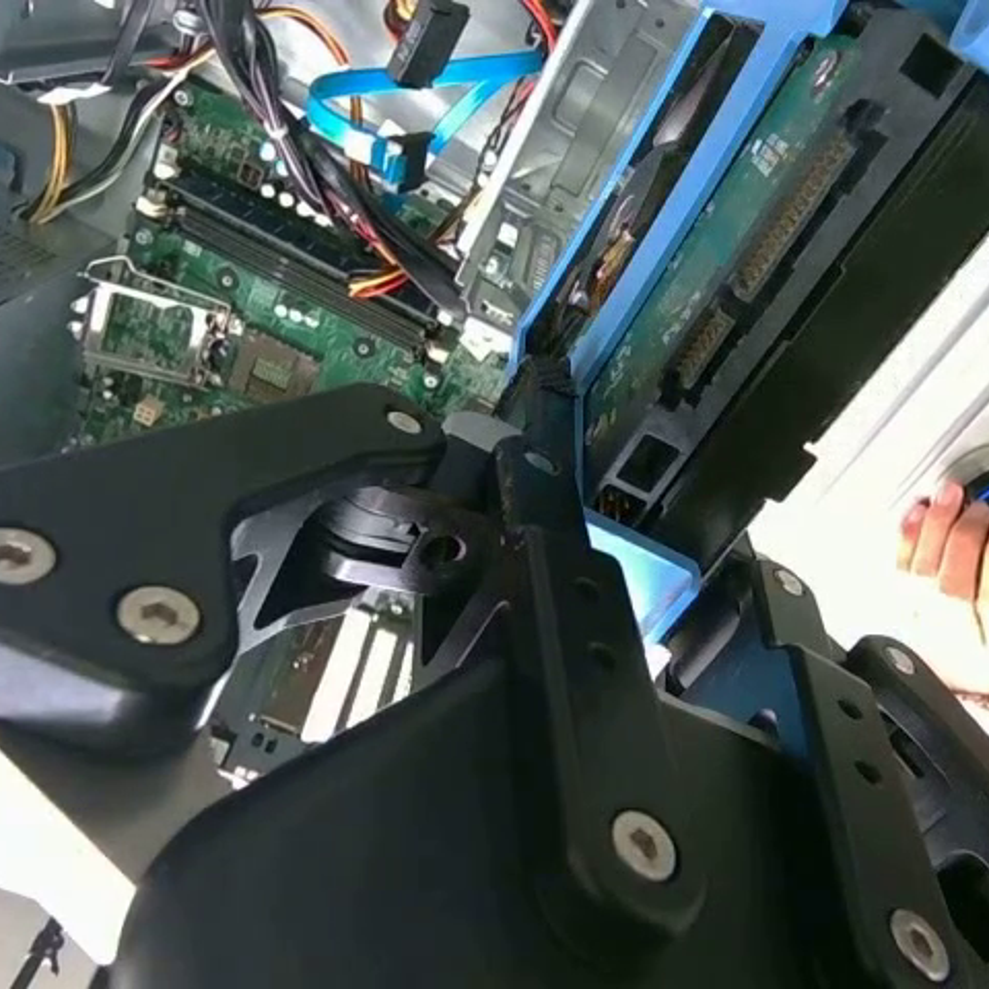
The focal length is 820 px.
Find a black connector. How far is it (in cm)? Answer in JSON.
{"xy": [427, 46], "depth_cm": 21.3}
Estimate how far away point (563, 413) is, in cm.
14.1
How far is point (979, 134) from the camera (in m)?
0.090
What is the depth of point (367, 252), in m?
0.372
